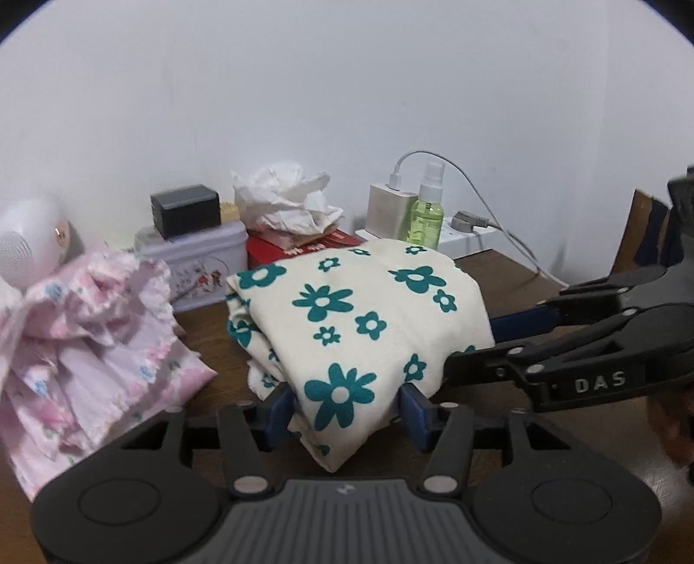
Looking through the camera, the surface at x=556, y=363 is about 10.4 cm away.
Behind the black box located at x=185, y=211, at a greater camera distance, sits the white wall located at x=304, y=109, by 5.4 cm.
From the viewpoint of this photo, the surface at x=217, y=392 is 17.7 cm away.
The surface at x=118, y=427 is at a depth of 11.2 cm.
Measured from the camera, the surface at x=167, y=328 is 13.8 cm away.
